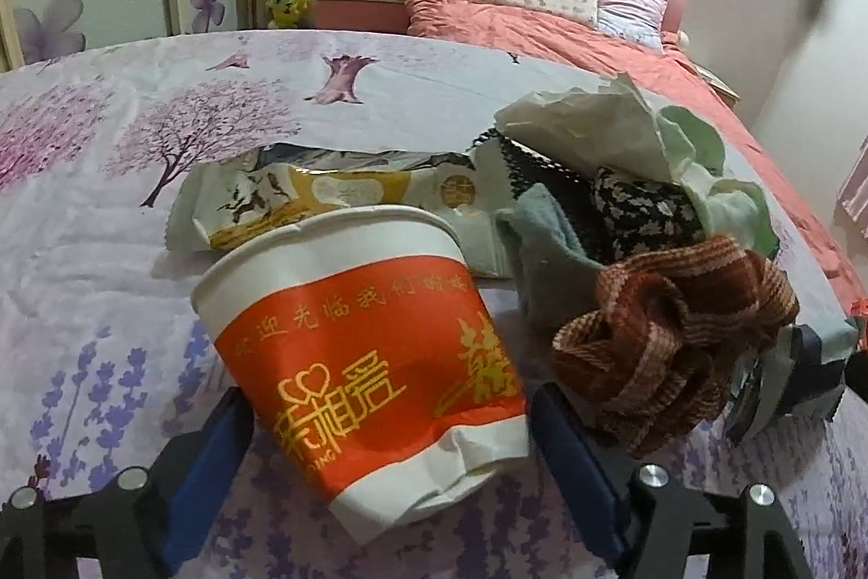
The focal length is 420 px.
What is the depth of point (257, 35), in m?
0.349
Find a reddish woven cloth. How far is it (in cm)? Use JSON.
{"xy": [671, 347], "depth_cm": 8.5}
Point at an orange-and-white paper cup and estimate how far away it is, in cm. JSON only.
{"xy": [370, 361], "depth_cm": 9.5}
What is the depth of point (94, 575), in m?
0.082
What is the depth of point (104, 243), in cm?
16.5
